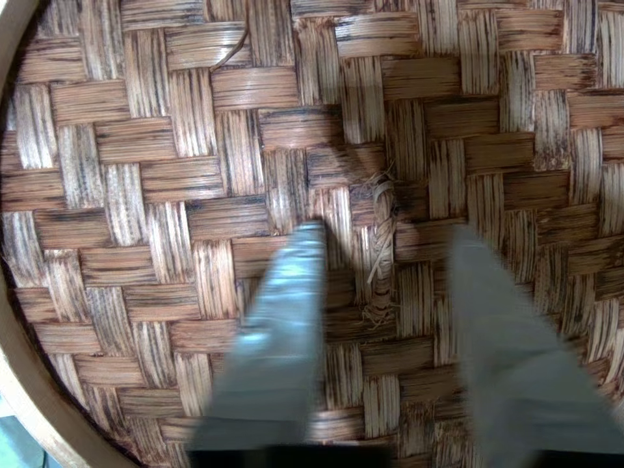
Q: distance between the spot at (496,82) and the bamboo steamer lid seen at (348,194)? (in centimetres) Leave out the unit. -> 6.1
Can you tell how far the bamboo steamer lid seen at (348,194) is from the camera? (in centimetres) Leave out the unit. -> 14.1
What's the depth to the spot at (344,272)? (in centimetres) Leave out the unit. -> 14.6
